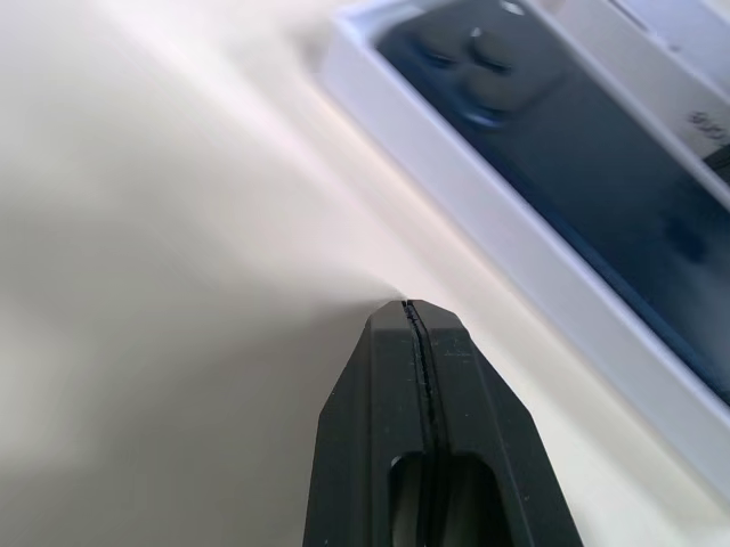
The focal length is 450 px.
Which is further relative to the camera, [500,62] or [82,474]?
[500,62]

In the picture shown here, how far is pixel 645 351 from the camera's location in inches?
3.98

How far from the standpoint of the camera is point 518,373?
106 millimetres

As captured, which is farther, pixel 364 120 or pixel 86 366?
pixel 364 120

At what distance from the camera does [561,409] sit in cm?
10.7

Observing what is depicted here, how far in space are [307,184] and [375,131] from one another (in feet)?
0.081

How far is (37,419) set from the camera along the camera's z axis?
7.3 cm

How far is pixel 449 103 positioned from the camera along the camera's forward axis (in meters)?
0.105

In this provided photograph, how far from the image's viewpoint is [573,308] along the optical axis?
107 millimetres

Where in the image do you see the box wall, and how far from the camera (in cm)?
(513,262), 11.2 cm

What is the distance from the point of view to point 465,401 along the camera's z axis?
63 mm

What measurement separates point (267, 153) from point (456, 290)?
0.057 meters

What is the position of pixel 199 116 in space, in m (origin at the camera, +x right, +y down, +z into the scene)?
(-0.040, -0.038, 0.105)

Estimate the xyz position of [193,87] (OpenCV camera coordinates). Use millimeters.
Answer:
(-42, -46, 108)

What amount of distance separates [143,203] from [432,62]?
74 mm

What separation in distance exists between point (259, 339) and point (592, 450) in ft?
0.271

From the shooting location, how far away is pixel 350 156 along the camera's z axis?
115 mm
